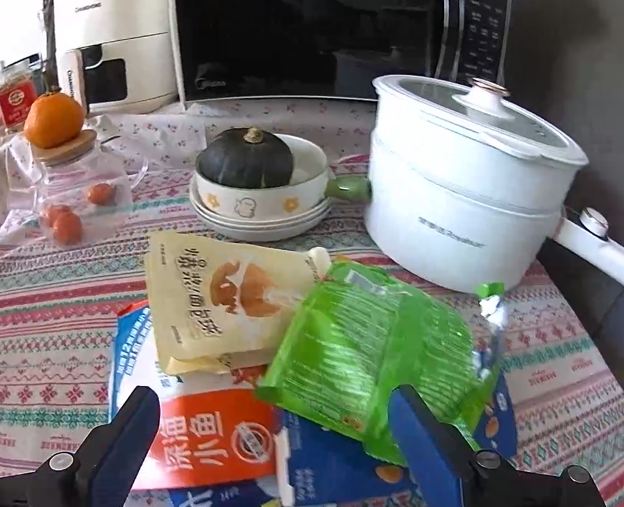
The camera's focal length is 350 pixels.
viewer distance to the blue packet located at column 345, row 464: 16 cm
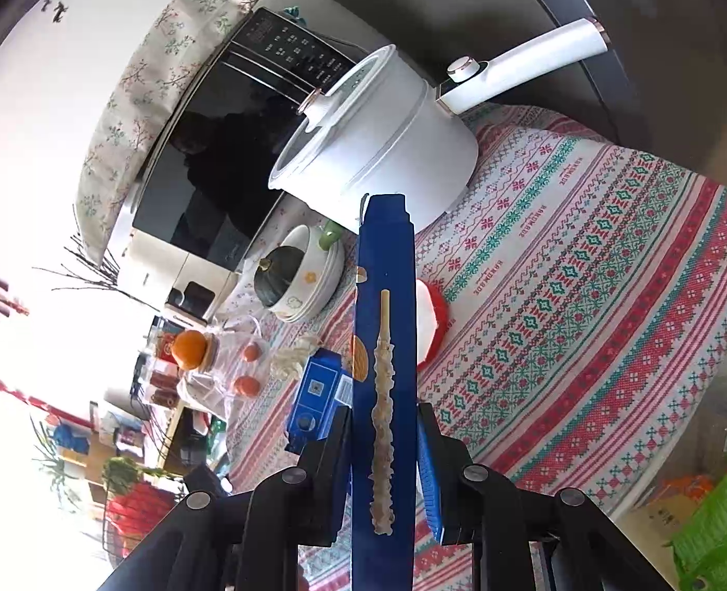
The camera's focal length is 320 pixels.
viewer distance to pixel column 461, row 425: 24 cm
